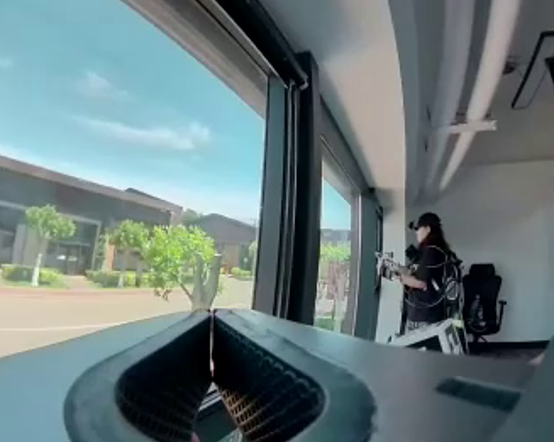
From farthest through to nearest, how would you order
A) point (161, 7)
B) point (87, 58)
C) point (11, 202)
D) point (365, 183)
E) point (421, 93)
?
point (365, 183)
point (421, 93)
point (161, 7)
point (87, 58)
point (11, 202)

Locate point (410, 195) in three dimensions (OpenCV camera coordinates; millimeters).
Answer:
(1781, -299, 3370)

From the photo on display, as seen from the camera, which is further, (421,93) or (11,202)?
(421,93)

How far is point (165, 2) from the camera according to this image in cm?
36.1

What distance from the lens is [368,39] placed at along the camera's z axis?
25.19 inches

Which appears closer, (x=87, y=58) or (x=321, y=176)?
(x=87, y=58)

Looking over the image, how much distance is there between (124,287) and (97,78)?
1.109 feet

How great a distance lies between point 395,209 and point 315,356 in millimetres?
3199

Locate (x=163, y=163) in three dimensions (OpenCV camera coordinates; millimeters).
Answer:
(-198, -101, 413)

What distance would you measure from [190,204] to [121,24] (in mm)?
358

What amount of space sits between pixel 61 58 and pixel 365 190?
2235mm

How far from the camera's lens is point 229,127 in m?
0.56

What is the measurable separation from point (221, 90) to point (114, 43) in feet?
0.88

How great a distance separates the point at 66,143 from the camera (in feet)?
0.86

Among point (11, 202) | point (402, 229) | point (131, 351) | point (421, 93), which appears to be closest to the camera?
point (131, 351)

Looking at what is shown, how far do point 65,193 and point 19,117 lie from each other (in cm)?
12.1

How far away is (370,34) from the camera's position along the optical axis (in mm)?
620

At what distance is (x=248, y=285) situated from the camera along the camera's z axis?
642 millimetres

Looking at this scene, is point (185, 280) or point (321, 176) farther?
point (321, 176)

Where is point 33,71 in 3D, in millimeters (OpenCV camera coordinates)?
(-308, -191, 199)

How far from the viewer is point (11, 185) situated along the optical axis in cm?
20.4

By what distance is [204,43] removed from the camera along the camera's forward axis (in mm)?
472

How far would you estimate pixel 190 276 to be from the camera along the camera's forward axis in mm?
480
